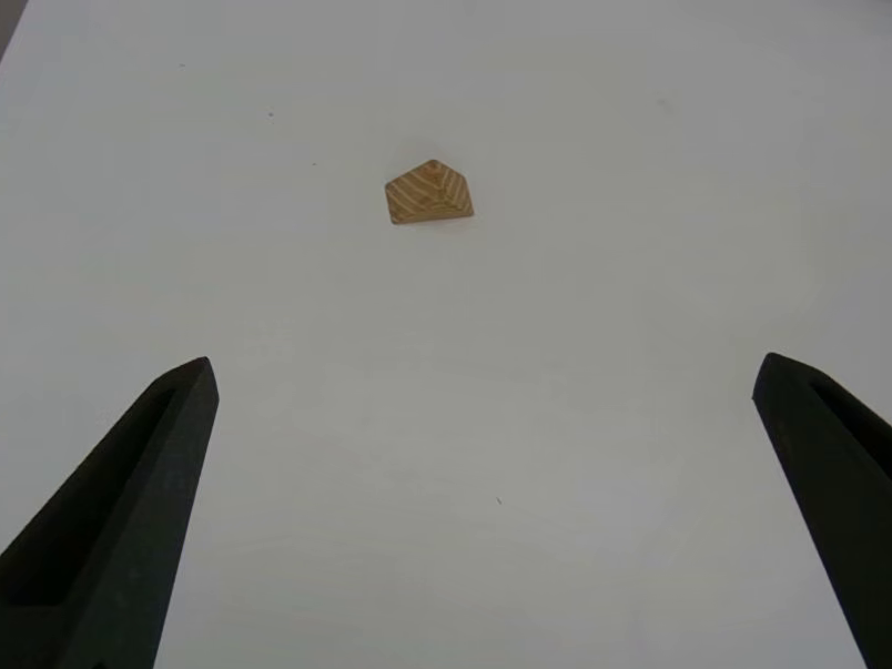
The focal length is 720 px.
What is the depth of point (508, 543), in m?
0.376
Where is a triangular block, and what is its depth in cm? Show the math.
Pixel: (428, 193)
Endpoints: (386, 197), (468, 186)
Size in pixels = sqrt((468 - 386)^2 + (197 - 186)^2) = 83 px
Real size: about 4.7 cm
Distance from the camera = focal length * real size / size in pixels = 720 * 4.7 / 83 = 40.8 cm
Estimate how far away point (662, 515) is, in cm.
39.8
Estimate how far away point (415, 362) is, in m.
0.384
